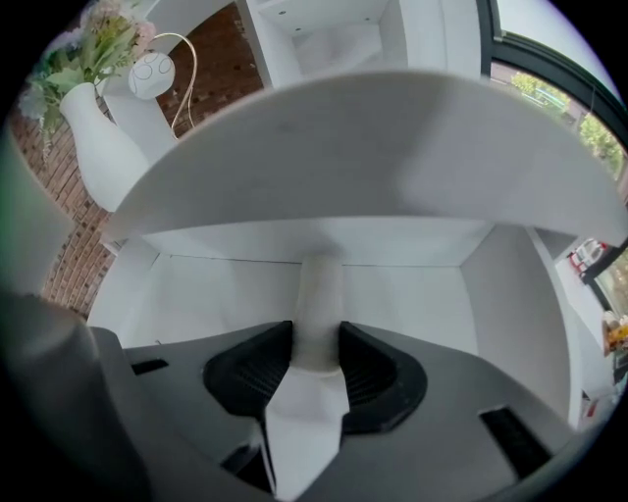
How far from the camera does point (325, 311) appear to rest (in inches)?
4.06

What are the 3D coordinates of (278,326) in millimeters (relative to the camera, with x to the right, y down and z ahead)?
(-26, 53, 94)

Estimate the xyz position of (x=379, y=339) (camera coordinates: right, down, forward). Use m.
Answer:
(0.034, 0.048, 0.069)

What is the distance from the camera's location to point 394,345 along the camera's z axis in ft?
0.198

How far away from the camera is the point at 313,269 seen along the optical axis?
112 millimetres

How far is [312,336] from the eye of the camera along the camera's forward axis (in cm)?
9.6

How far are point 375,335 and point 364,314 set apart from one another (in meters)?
0.038

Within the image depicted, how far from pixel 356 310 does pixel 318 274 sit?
45mm

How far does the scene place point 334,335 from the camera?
98mm

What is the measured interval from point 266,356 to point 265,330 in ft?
0.054

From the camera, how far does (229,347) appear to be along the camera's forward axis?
0.058 meters

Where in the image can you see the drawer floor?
(216, 293)

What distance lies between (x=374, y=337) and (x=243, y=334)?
0.074 m

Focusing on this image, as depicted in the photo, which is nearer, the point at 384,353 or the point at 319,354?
the point at 384,353

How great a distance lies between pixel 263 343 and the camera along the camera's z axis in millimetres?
70

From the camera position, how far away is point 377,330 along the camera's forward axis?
8.1 centimetres

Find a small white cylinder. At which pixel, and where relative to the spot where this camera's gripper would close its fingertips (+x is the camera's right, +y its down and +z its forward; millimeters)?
[319, 300], offset (10, -16, -1)
